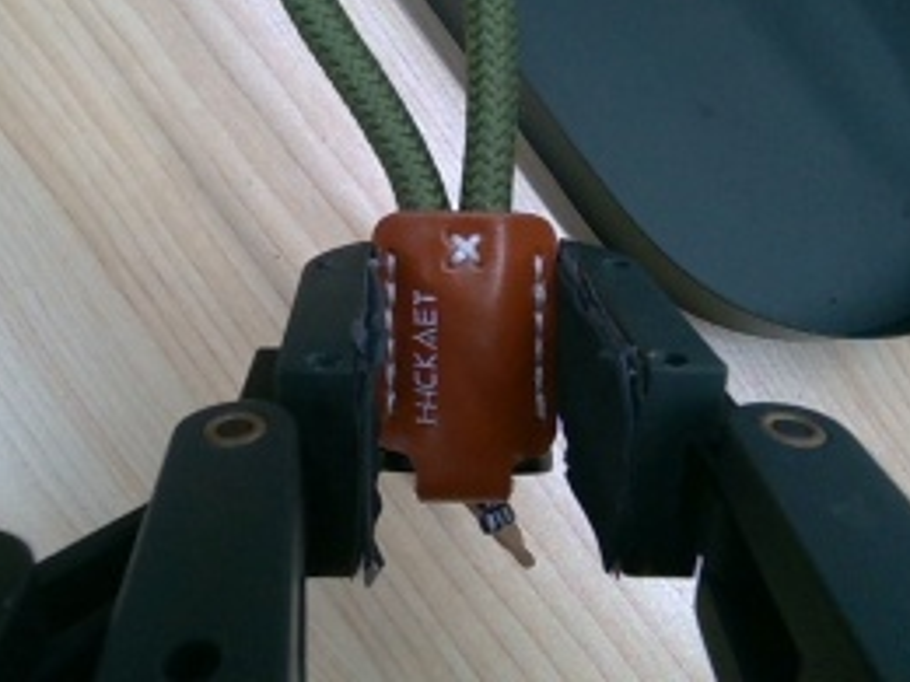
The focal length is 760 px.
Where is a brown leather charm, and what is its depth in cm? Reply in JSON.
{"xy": [467, 264], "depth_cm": 9.2}
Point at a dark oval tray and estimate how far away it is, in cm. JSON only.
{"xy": [827, 50], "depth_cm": 23.4}
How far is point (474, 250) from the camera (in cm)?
9.2
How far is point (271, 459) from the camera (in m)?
0.065
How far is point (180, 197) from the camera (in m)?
0.226
